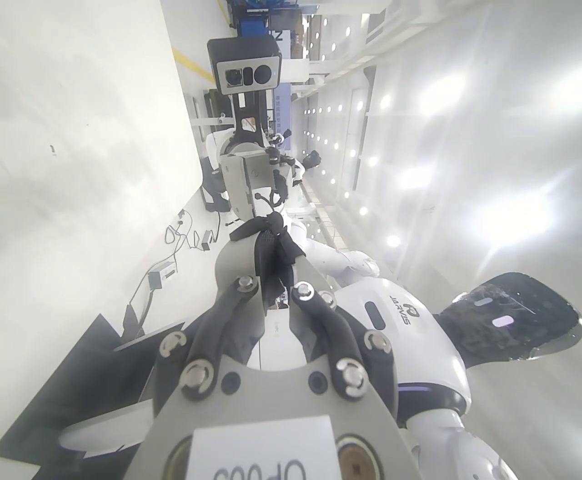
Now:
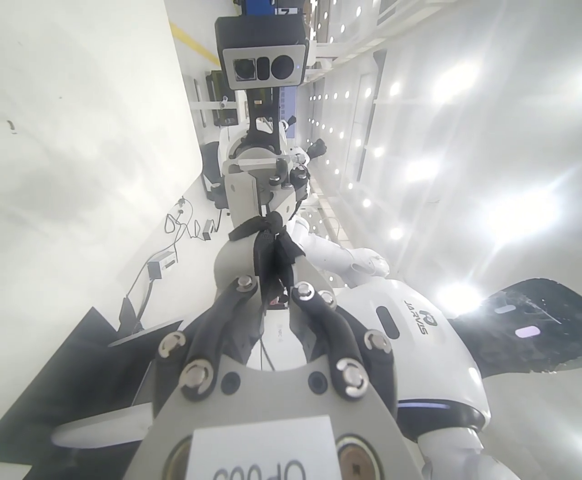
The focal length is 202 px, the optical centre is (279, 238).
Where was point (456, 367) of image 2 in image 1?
[437, 354]
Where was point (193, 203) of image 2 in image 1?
[192, 214]
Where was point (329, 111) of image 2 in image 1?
[323, 123]
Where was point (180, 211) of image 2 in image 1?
[180, 222]
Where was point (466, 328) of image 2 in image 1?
[449, 321]
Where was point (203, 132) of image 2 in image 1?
[203, 146]
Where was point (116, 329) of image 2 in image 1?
[120, 335]
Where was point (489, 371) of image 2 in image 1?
[472, 360]
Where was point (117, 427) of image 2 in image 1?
[122, 424]
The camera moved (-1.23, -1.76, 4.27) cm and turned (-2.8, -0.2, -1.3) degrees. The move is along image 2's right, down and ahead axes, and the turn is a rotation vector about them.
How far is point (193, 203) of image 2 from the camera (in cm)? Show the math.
In image 1: (192, 214)
Lens distortion: small
Corrected for the turn = (192, 214) rotated by (2.8, 0.2, 1.3) degrees = (193, 202)
Parallax in y = 202 - 203 = -1 px, too small to triangulate
Estimated depth ≈ 227.0 cm
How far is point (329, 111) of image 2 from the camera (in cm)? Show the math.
In image 1: (323, 123)
Lens distortion: small
Corrected for the turn = (323, 123) rotated by (2.8, 0.2, 1.3) degrees = (328, 111)
Parallax in x = 328 - 329 = -1 px, too small to triangulate
Estimated depth ≈ 635.7 cm
